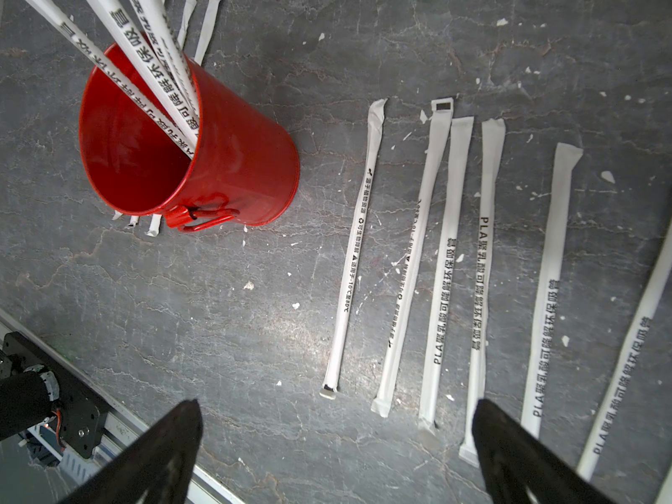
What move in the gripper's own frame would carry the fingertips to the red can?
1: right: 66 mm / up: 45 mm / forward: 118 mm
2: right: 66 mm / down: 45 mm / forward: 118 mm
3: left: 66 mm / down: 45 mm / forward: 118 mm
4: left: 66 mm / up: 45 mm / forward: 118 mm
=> 4
